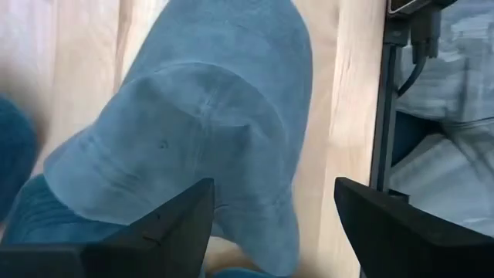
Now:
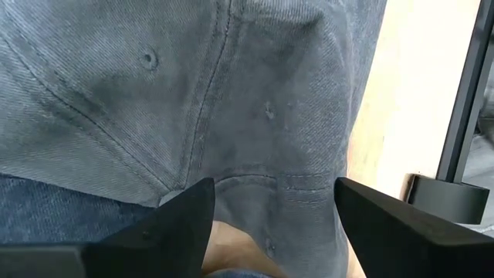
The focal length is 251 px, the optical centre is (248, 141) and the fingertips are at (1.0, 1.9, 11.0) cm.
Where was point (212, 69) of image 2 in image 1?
[200, 143]
